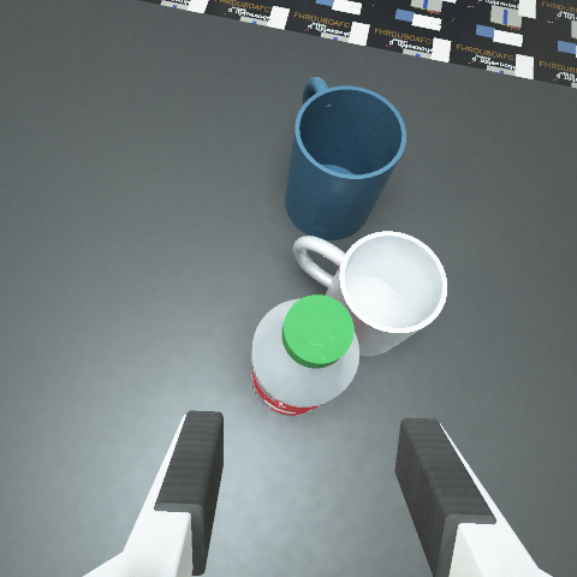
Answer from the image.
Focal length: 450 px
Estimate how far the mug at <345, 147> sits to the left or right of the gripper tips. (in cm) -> right by 4.6 cm
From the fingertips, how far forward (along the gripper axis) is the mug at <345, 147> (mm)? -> 289 mm
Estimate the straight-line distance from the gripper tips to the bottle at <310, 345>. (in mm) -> 77 mm
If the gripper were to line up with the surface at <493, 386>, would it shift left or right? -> right
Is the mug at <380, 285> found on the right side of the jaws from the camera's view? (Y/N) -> Y
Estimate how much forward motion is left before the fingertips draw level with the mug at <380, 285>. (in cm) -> 24.8 cm
